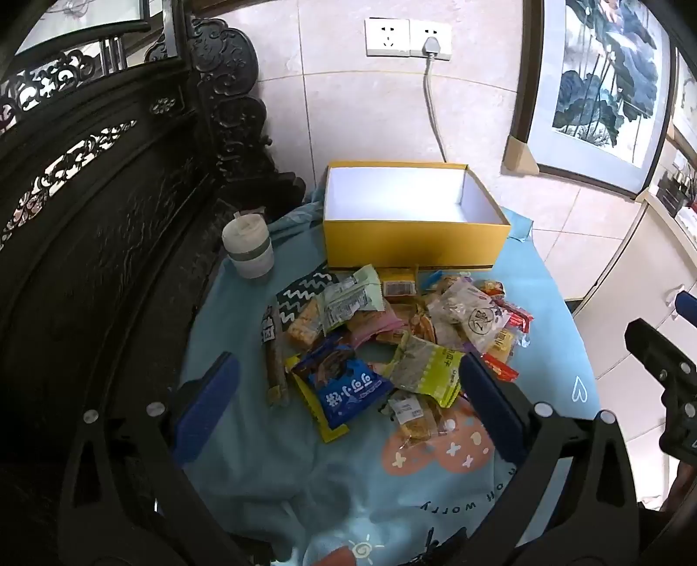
Find an open yellow box and give the pixel. Write "missing" for anything that's not in the picture. -> (x=414, y=244)
Give the pixel coordinates of a blue packet. Write "missing" for anything that's not in the picture. -> (x=344, y=388)
If I'm looking through this camera, how far away is the spot at (x=134, y=210)? -> 28.3 cm
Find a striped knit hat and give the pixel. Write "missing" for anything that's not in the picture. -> missing
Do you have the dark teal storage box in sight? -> nope
